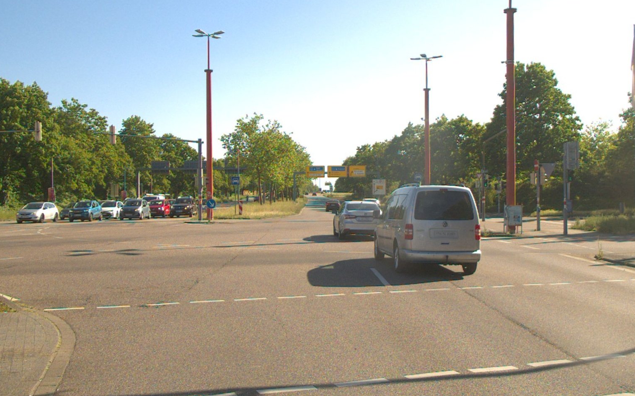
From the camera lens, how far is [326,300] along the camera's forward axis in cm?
1068

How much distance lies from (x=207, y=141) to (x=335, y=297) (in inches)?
1499

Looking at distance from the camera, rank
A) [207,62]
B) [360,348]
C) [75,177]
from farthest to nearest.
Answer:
[75,177]
[207,62]
[360,348]

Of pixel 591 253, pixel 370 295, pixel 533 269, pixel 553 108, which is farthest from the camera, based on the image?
pixel 553 108

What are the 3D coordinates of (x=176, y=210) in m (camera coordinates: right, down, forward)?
(-11.23, 0.97, 53.76)

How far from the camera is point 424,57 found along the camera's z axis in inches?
2159

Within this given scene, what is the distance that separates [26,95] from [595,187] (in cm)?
5612

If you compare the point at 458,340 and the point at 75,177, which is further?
the point at 75,177

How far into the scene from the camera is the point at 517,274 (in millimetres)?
14340

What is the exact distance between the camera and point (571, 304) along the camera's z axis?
1040 centimetres

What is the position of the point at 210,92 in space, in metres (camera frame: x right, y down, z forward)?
(-7.57, -7.13, 47.86)

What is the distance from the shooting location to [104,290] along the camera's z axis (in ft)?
38.1

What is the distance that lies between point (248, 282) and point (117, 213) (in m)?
45.5

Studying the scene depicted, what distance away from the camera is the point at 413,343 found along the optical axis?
7506 millimetres

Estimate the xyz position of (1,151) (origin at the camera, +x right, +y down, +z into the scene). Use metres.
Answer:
(-28.86, -4.07, 61.54)

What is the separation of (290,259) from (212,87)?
32.8 metres

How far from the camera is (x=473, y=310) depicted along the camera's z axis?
386 inches

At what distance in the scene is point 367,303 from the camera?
33.8ft

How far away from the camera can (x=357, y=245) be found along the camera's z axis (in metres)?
22.8

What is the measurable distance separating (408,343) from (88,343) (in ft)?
11.6

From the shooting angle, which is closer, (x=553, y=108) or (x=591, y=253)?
(x=591, y=253)

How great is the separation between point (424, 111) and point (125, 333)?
49.0 meters

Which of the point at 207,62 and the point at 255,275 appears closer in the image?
the point at 255,275
